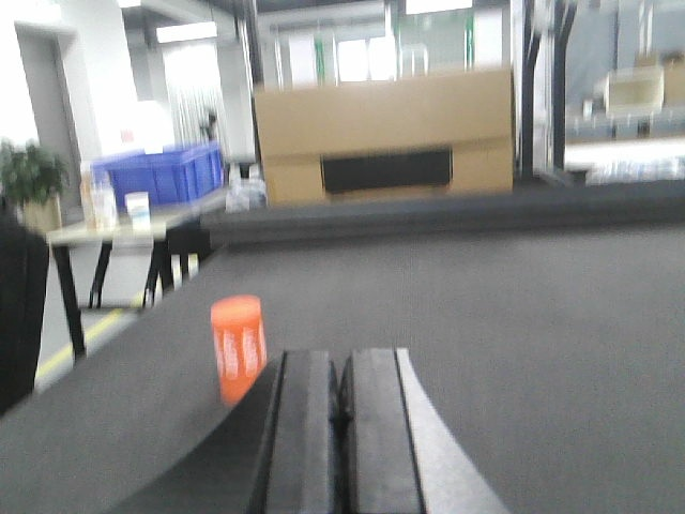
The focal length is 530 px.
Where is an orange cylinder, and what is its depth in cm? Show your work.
Location: (238, 347)
Opposite edges: (215, 352), (265, 346)
Size in the image = sqrt((265 - 215)**2 + (352 - 346)**2) = 50 px
Actual size ~ 4.4 cm
Distance = focal length * actual size / size in the image = 530 * 4.4 / 50 = 46.6 cm
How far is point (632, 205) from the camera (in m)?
0.903
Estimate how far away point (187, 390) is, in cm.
48.6
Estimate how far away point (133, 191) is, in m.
1.690
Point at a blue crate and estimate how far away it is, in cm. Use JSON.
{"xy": [162, 175], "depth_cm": 167.7}
